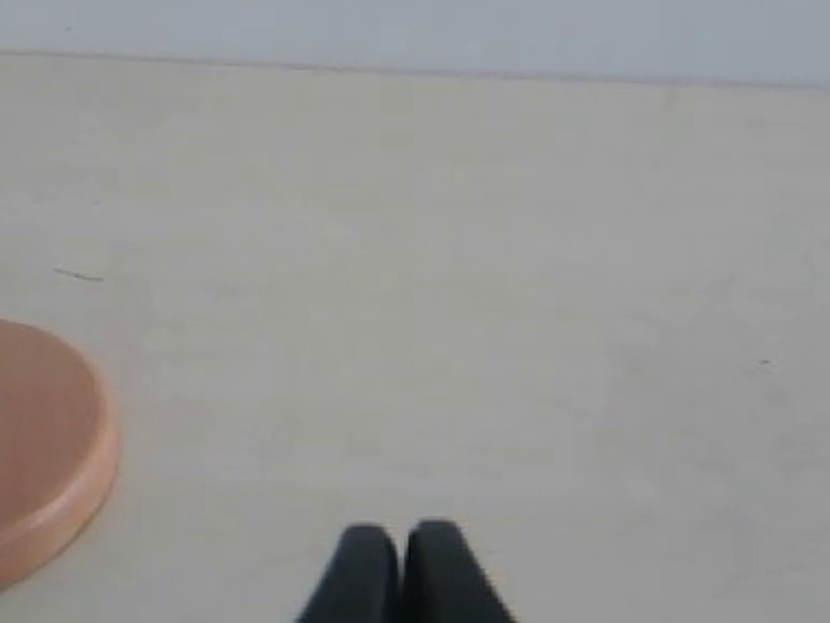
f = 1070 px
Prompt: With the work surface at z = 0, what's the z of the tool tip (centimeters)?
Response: 16.5 centimetres

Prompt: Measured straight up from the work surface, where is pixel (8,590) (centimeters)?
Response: 0.0 centimetres

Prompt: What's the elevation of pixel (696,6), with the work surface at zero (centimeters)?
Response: 5.1 centimetres

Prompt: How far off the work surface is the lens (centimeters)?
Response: 25.9 centimetres

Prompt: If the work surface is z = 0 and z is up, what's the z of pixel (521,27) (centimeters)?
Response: 3.3 centimetres

